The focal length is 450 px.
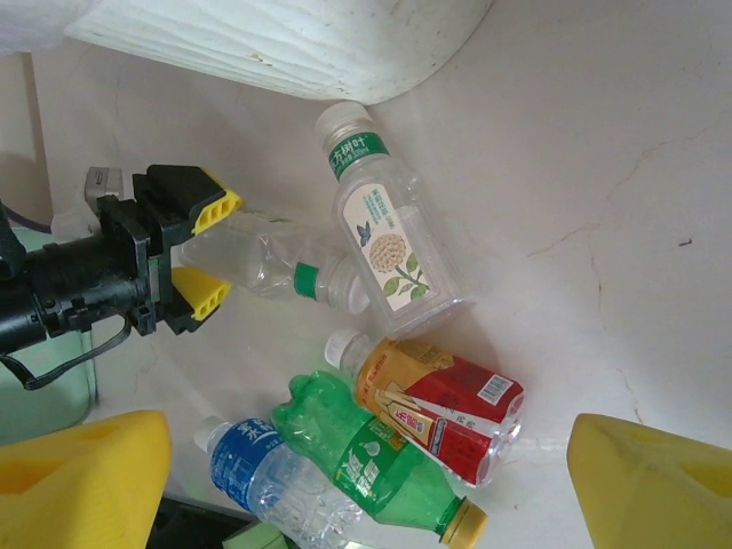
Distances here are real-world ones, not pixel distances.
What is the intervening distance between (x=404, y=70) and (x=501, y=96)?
0.063 metres

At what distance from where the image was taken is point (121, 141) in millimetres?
511

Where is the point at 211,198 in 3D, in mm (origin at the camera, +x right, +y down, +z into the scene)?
(-101, -50, 296)

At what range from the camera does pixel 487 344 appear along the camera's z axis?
0.966 feet

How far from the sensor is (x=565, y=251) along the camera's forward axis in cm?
26.5

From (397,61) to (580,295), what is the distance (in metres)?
0.175

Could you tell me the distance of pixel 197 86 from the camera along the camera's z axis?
433 mm

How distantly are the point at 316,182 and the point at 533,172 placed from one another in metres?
0.168

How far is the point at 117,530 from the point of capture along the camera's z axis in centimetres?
7.6

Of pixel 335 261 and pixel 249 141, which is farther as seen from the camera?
pixel 249 141

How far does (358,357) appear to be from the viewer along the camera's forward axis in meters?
0.300

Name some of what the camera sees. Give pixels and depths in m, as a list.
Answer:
- white-labelled bottle [389,235]: 0.261 m

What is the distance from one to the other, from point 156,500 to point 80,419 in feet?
1.940

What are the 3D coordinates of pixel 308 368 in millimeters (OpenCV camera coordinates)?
(-47, 80, 381)

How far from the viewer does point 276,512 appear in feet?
1.092

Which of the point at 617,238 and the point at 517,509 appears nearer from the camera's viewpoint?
the point at 617,238

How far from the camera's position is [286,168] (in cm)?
37.8

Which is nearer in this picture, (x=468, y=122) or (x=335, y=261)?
(x=468, y=122)
